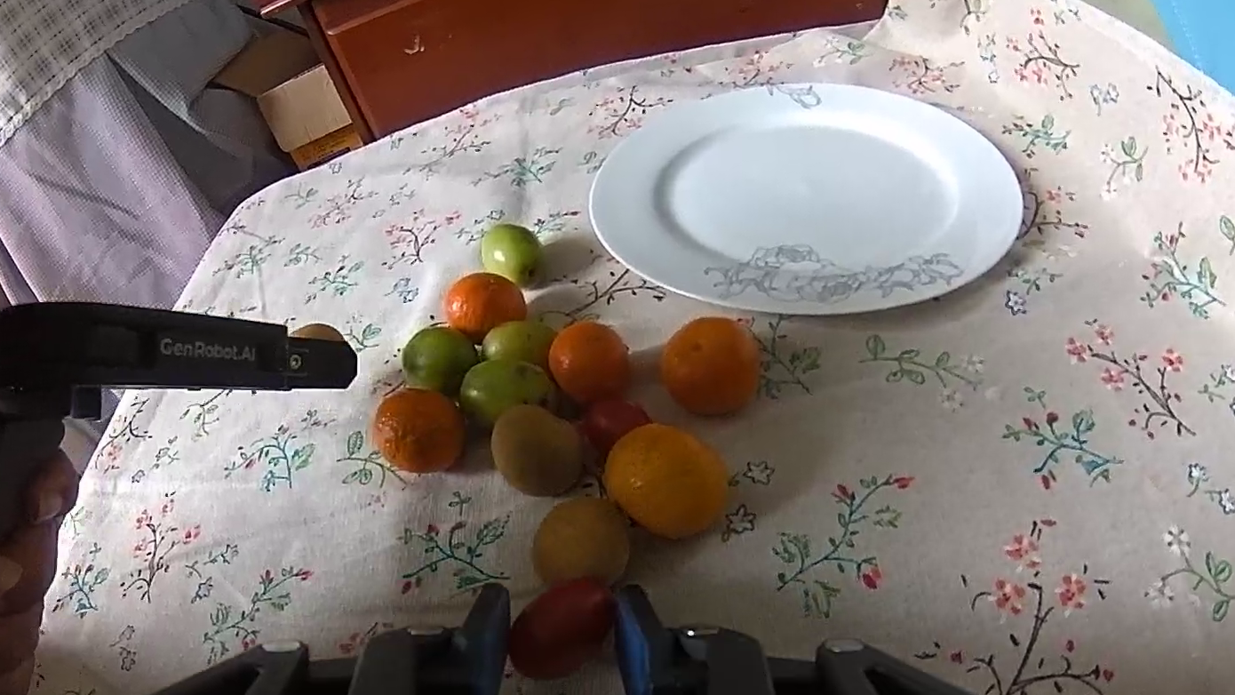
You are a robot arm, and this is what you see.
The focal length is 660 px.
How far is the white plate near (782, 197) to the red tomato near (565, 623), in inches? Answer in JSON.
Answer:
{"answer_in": 9.2}
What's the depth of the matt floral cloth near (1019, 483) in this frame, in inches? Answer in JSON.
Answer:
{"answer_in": 6.5}
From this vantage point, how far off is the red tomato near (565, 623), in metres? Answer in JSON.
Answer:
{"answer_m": 0.137}
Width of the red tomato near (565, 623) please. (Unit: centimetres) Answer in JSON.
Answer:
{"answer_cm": 1.8}
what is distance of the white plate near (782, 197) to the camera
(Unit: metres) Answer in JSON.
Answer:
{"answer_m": 0.280}
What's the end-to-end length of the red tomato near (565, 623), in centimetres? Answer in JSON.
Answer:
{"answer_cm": 2.6}
